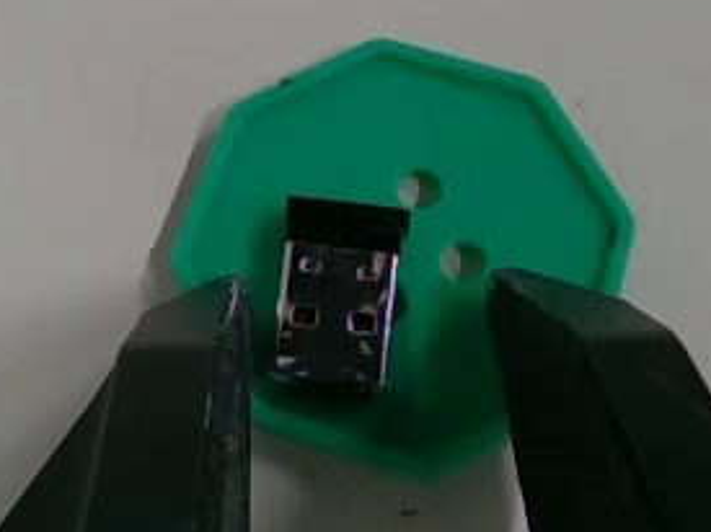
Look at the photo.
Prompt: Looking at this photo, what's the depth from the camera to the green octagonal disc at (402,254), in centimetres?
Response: Around 10.6 cm.

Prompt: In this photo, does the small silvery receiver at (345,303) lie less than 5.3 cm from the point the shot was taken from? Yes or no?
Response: No.

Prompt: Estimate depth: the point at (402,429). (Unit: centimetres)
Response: Around 10.2 cm.

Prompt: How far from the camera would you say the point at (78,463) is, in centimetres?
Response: Around 7.0 cm.

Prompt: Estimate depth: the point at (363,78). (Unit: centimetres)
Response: Around 11.3 cm.

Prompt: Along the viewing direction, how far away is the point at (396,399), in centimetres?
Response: Around 10.3 cm.

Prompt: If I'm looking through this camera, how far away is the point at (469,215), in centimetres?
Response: Around 10.8 cm.

